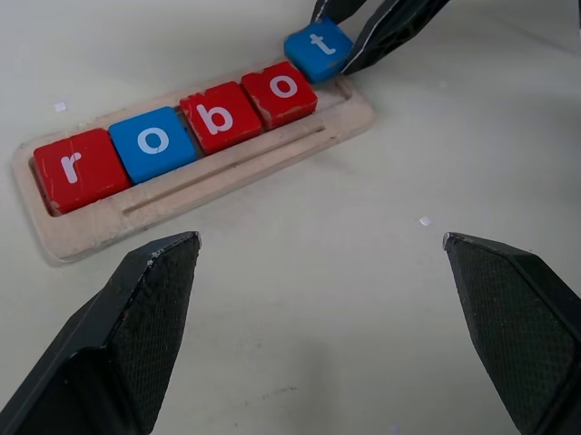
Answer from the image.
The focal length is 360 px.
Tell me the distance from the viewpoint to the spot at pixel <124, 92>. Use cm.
about 17.6 cm

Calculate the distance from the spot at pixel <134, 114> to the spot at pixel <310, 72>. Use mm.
about 90 mm

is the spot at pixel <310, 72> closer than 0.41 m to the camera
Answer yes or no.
yes

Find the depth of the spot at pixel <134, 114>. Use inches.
about 6.7 in

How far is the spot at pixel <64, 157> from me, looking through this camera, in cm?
about 15.0 cm

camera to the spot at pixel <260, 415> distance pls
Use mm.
about 126 mm

